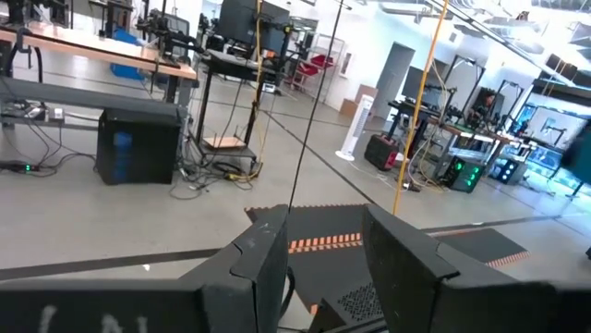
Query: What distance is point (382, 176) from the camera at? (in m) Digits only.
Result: 3.809
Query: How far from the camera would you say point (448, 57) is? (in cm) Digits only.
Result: 527.0
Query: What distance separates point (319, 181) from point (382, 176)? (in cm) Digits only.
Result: 110.9
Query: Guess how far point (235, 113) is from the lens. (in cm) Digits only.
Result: 393.8
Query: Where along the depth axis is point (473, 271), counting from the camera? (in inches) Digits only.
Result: 2.4
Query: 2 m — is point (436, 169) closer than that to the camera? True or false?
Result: false
